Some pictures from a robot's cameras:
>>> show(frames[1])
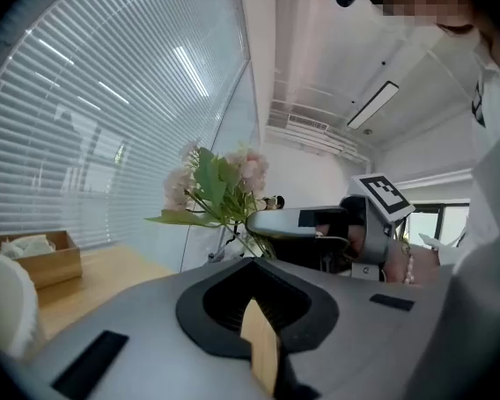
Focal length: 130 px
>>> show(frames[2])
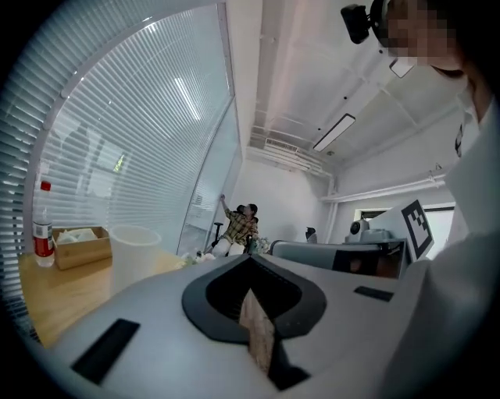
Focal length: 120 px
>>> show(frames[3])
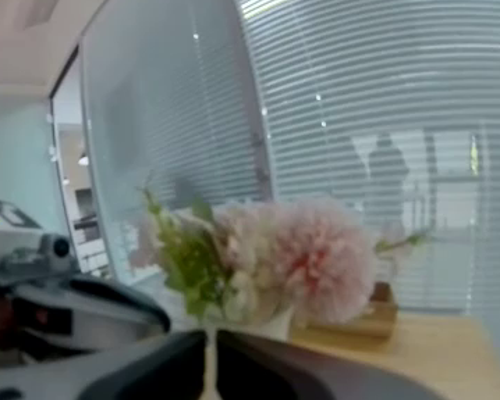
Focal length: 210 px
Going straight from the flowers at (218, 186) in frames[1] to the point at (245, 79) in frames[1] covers one hundred fifty-five centimetres.
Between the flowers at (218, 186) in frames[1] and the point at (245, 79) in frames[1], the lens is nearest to the flowers at (218, 186) in frames[1].
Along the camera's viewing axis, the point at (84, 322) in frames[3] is eight centimetres out.
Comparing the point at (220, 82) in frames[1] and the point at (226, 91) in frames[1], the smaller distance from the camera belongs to the point at (220, 82) in frames[1].
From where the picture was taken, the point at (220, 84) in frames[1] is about seventy-seven centimetres away.
